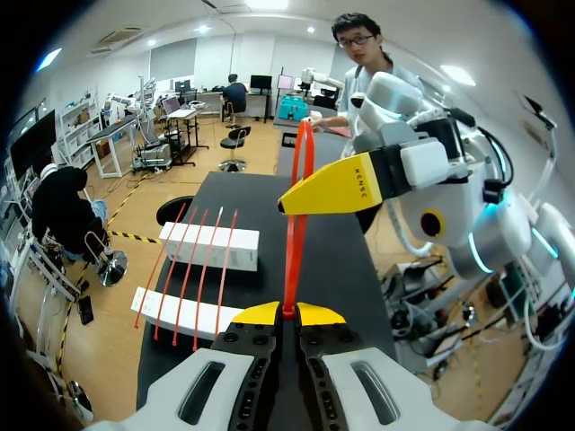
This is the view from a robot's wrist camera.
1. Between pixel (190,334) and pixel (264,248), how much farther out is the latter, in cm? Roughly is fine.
27 cm
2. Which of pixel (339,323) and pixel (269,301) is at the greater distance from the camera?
pixel (269,301)
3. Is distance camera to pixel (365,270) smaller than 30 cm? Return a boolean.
false
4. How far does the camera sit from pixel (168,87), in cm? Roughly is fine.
348 cm
